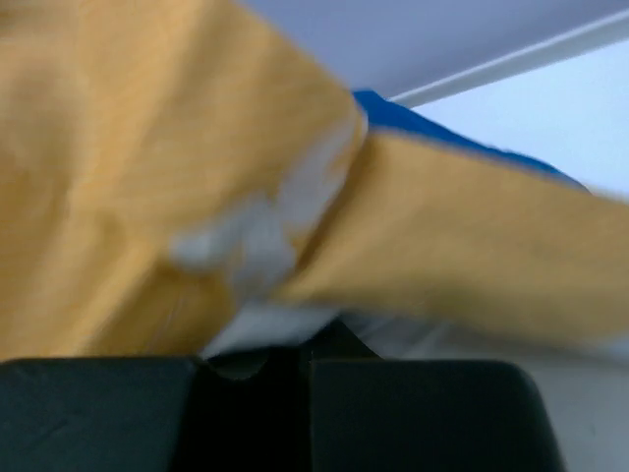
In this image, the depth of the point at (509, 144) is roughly 359 mm.
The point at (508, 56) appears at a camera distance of 412 mm.
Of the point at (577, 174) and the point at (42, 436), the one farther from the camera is the point at (577, 174).
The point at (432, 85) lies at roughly 492 mm from the camera.
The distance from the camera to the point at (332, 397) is 32 mm.
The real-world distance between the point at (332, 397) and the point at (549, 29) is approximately 462 mm.
